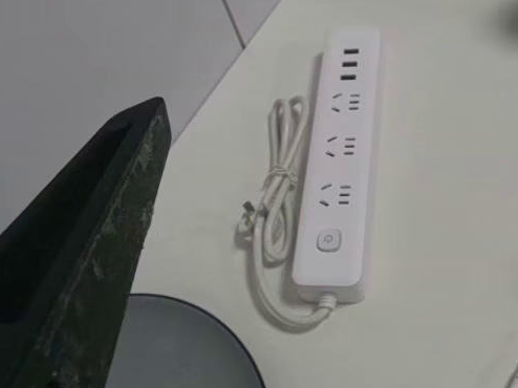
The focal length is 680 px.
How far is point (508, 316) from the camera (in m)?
0.458
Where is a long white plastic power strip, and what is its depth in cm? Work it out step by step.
Position in the image: (335, 203)
Opposite edges: (307, 162), (373, 168)
Size in the image = sqrt((373 - 307)**2 + (168 - 162)**2) = 66 px
Physical size ~ 5.0 cm
Depth = focal length * physical size / size in the image = 680 * 5.0 / 66 = 51.5 cm
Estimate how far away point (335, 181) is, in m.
0.495
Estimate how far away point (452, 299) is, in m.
0.470
